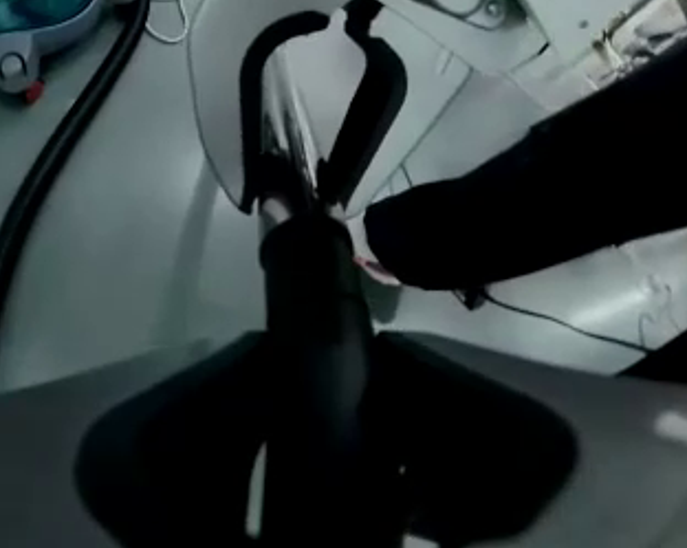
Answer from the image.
I need to know which is nearer the camera, point (x=538, y=315) or the black hose at (x=42, y=190).

the black hose at (x=42, y=190)

point (x=324, y=38) vs point (x=197, y=298), which is further away

point (x=324, y=38)

What's the depth of point (x=232, y=135) in this frame?

about 11.4 centimeters

how far point (x=113, y=212) from the black hose at (x=42, y=190)

about 11.0 centimeters

Point (x=144, y=276) is how far from the camera?

about 43.0 centimeters

what depth is point (x=168, y=148) at

about 47.8 centimeters

